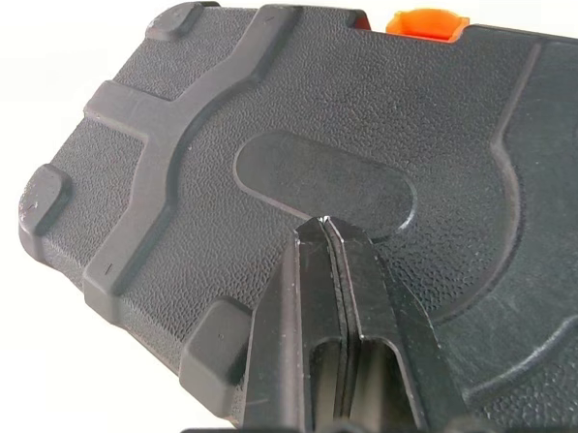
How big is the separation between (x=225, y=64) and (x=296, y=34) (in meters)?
0.03

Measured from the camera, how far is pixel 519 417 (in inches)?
3.35

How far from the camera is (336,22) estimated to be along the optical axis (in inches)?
5.77

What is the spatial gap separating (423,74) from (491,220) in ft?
0.20

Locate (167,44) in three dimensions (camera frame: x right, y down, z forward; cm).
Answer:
(-5.8, -8.2, 18.2)

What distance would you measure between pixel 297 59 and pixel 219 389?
0.388 ft

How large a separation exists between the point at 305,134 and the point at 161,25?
9.7 centimetres

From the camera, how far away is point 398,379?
57 mm

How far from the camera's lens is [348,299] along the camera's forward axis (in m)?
0.07

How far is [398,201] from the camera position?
11.5 cm

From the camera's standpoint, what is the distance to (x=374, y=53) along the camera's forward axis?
141 mm

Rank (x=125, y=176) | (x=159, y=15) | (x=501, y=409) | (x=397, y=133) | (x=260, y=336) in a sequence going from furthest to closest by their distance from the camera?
(x=159, y=15), (x=125, y=176), (x=397, y=133), (x=501, y=409), (x=260, y=336)

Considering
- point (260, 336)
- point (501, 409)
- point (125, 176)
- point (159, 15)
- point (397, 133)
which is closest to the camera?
point (260, 336)

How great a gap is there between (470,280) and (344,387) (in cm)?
5.1

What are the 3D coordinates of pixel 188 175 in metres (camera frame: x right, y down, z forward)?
(-0.038, -0.016, 0.147)

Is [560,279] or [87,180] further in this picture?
[87,180]

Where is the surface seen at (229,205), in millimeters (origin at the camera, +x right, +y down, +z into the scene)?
(-21, -4, 141)

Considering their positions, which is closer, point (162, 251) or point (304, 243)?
point (304, 243)

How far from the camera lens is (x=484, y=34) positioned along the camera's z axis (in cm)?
13.4

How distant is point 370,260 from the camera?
0.245ft

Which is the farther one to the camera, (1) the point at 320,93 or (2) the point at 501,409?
(1) the point at 320,93

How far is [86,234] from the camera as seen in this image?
15.3 cm

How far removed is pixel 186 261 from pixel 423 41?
11.7 centimetres
